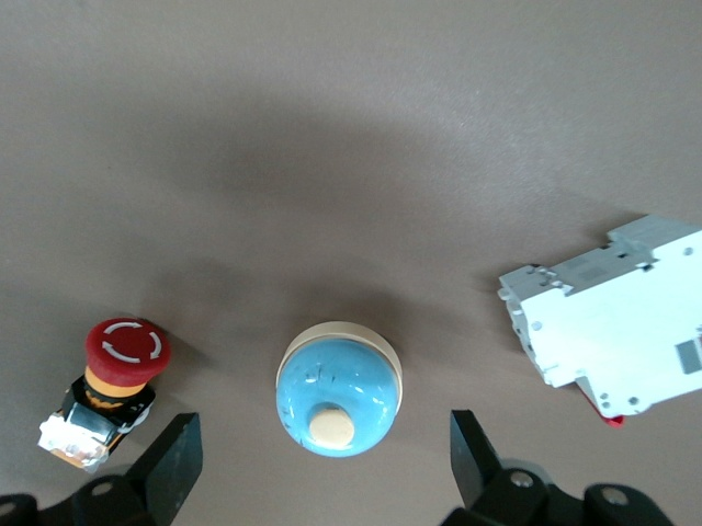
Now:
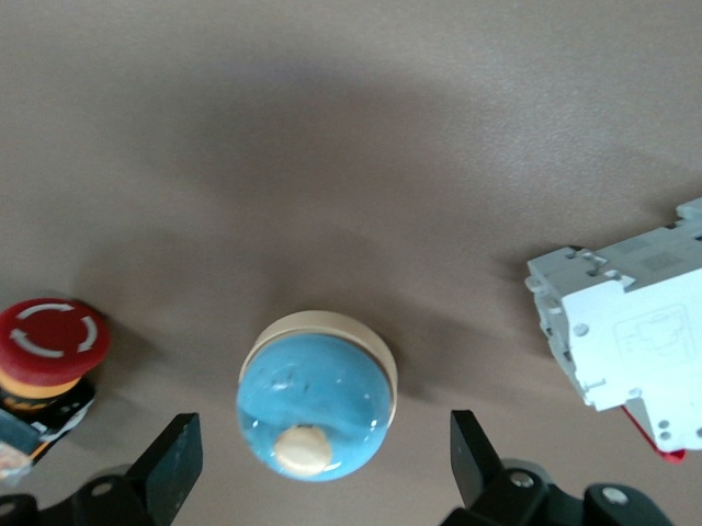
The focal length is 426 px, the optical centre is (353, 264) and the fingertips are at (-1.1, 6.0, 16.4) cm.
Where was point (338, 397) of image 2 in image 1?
[357, 387]
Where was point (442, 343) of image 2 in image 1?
[437, 343]
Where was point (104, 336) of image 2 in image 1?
[167, 348]
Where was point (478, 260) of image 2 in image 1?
[461, 277]
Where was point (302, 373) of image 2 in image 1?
[328, 368]
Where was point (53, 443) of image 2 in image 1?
[123, 436]
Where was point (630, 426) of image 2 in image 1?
[580, 399]
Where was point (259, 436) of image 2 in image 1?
[295, 420]
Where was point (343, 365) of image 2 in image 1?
[360, 362]
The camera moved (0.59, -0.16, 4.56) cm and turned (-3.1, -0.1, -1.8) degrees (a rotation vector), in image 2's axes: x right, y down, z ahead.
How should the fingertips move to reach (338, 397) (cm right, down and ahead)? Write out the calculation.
Same point in image 1: (357, 387)
Lens distortion: small
Corrected for the turn = (357, 387) rotated by (3.1, 0.1, 1.8) degrees = (354, 362)
Disparity in y = 362 - 397 = -35 px
Pixels from centre = 362 - 264 = 98 px
Depth = (focal length * move down - pixels from centre * move ahead) / disparity = (426 * (-0.16) - 98 * 4.56) / (-35) = (-68.16 - 446.88) / (-35) = -515.04 / (-35) = 14.7 cm
Right of the camera = (x - centre x) * depth / focal length = (338 - 353) * 14.7 / 426 = -0.5 cm
Down from the camera = (y - centre y) * depth / focal length = (397 - 264) * 14.7 / 426 = 4.6 cm
From the fingertips = (right, down, depth) - fingertips = (-0.5, 4.6, 14.7) - (-1.1, 6.0, 16.4) = (0.6, -1.4, -1.7) cm
Would the fingertips close on that exact spot? maybe
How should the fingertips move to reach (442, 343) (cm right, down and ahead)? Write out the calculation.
Same point in image 1: (437, 343)
Lens distortion: small
Corrected for the turn = (437, 343) rotated by (3.1, 0.1, 1.8) degrees = (435, 322)
Disparity in y = 322 - 343 = -21 px
Pixels from centre = 322 - 264 = 58 px
Depth = (focal length * move down - pixels from centre * move ahead) / disparity = (426 * (-0.16) - 58 * 4.56) / (-21) = (-68.16 - 264.48) / (-21) = -332.64 / (-21) = 15.8 cm
Right of the camera = (x - centre x) * depth / focal length = (442 - 353) * 15.8 / 426 = 3.3 cm
Down from the camera = (y - centre y) * depth / focal length = (343 - 264) * 15.8 / 426 = 2.9 cm
From the fingertips = (right, down, depth) - fingertips = (3.3, 2.9, 15.8) - (-1.1, 6.0, 16.4) = (4.4, -3.1, -0.6) cm
Would the fingertips close on that exact spot? no
